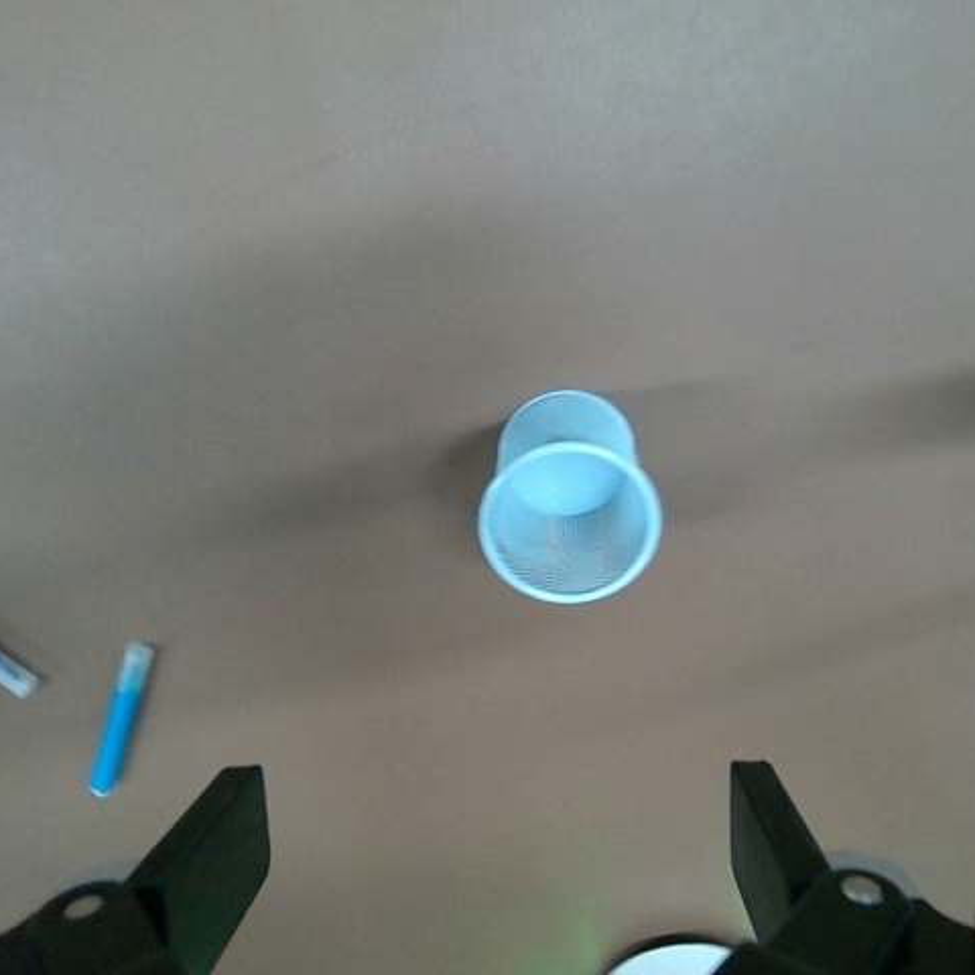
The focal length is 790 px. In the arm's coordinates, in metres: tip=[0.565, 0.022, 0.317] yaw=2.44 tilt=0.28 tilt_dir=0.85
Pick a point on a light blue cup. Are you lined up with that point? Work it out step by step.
Light blue cup: at (571, 516)
Going straight down, the gripper lands at: (528, 380)
Gap right in the image ≈ 0.025 m
Gap up in the image ≈ -0.084 m
Image right, in the arm's axes = (cos(yaw), sin(yaw)) = (cos(2.44), sin(2.44)) = (-0.764, 0.645)
Image up, in the arm's axes = (-sin(yaw), cos(yaw)) = (-0.645, -0.764)
Move = gap right × image right + gap up × image up = 0.025 × (-0.764, 0.645) + (-0.084) × (-0.645, -0.764) = (0.035, 0.080) m
New position = tip + move = (0.565, 0.022) + (0.035, 0.080) = (0.600, 0.102) m
Length of the move = √(0.035² + 0.080²) = 0.087 m
Lined up (within 0.02 m)? 0.087 ≥ 0.02, so no
